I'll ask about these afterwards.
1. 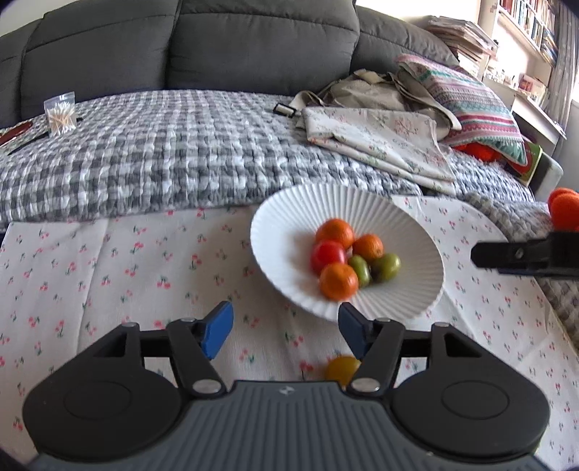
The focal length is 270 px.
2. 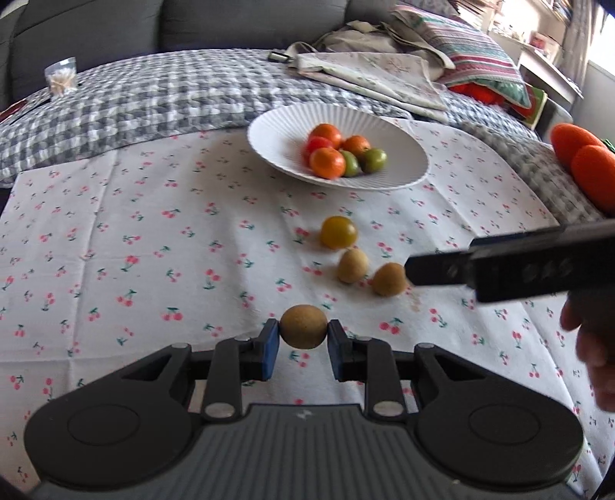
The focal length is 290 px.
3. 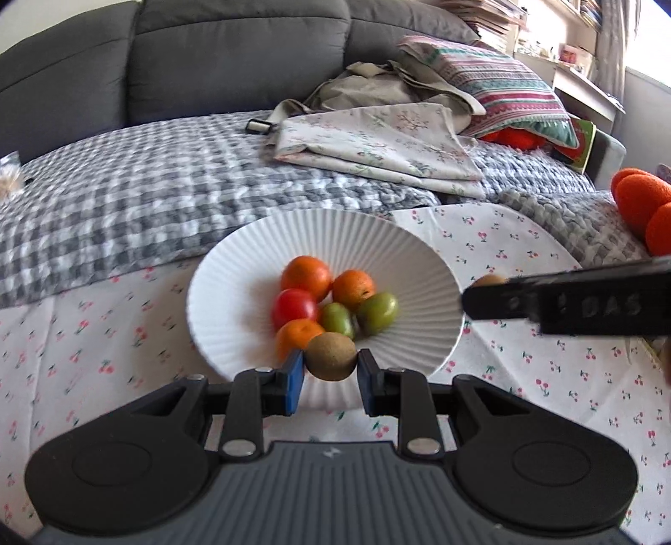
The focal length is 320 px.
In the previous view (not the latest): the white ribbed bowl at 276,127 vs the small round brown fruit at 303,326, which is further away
white ribbed bowl
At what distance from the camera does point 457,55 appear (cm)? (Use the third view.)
53.8
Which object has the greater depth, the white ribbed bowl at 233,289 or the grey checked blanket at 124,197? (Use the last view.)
grey checked blanket
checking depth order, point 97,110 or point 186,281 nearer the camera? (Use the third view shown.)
point 186,281
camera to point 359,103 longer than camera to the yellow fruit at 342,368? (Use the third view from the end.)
Yes
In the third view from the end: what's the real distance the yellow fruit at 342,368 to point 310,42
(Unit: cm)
85.5
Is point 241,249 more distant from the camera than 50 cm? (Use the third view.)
No
